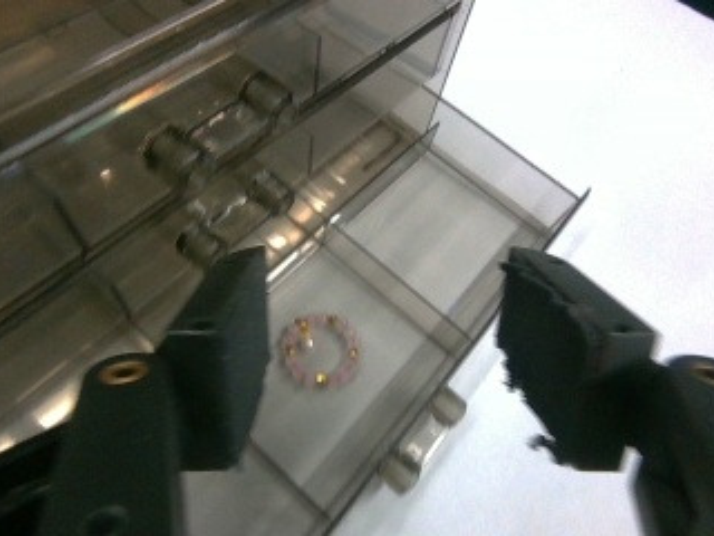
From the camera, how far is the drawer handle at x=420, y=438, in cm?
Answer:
It's 14.7 cm away.
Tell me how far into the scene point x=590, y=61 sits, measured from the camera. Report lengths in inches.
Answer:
Looks like 10.7 in.
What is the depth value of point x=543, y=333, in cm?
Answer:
About 8.9 cm.
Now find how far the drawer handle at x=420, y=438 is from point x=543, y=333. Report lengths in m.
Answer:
approx 0.072 m
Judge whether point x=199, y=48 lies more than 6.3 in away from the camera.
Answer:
No.
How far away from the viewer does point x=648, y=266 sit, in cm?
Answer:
Its depth is about 21.0 cm.
